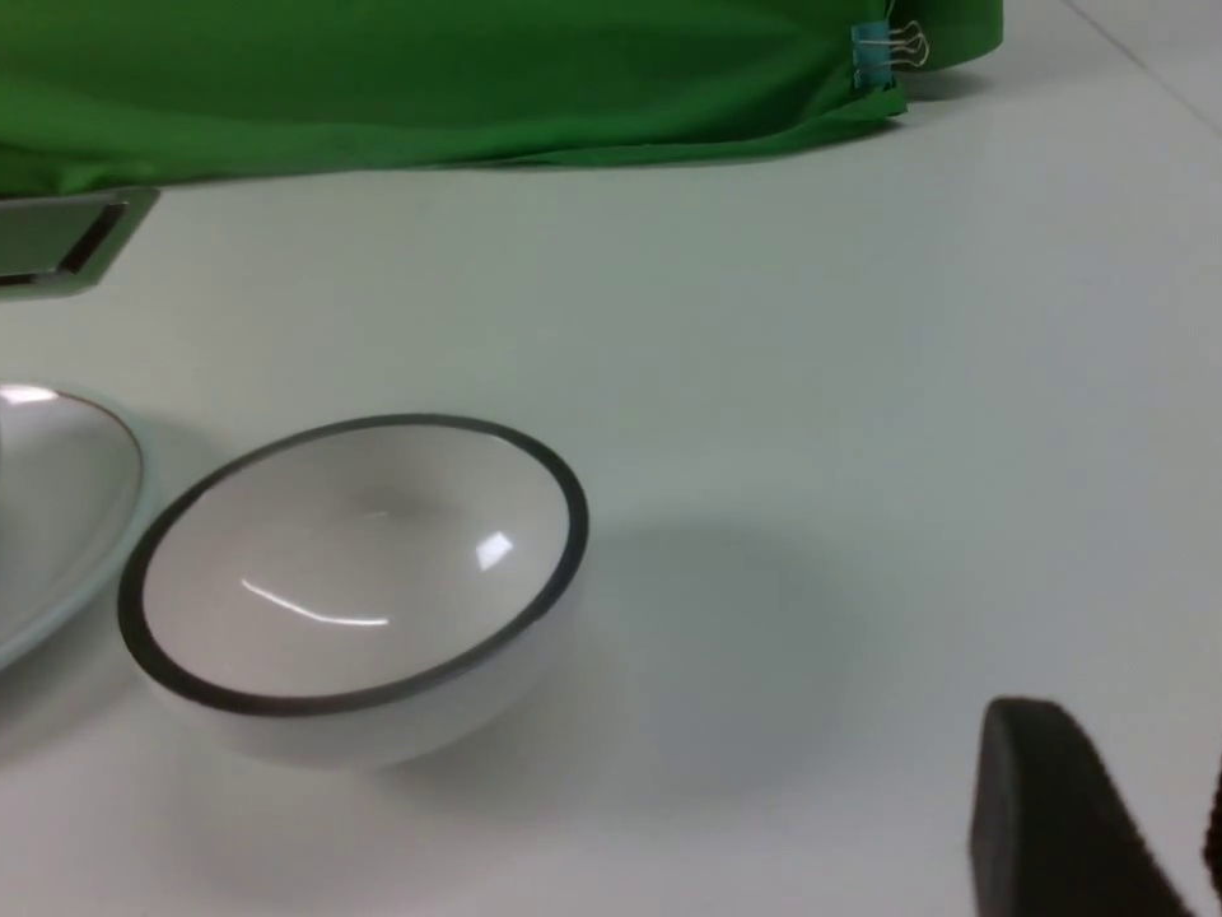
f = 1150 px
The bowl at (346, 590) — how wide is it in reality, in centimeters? About 10.7 centimeters, judging by the image.
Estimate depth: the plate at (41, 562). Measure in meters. Around 0.363 meters.
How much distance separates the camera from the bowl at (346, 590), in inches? Roughly 12.6 inches.
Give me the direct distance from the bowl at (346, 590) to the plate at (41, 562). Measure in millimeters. Estimated: 117 millimeters.
